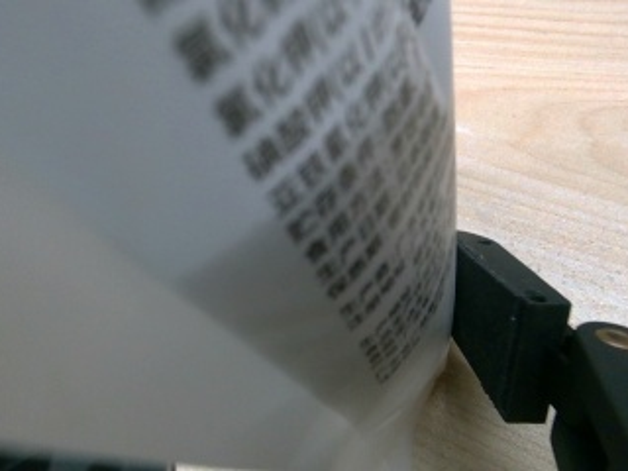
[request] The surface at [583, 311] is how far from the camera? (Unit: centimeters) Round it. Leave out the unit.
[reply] 11
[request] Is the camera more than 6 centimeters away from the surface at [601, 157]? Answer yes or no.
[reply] yes
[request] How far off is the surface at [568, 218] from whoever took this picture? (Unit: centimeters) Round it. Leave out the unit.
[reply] 12
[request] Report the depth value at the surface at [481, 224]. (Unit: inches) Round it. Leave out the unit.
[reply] 5
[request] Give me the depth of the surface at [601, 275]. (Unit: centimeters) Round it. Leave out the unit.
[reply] 11
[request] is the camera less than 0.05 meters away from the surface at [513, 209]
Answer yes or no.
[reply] no
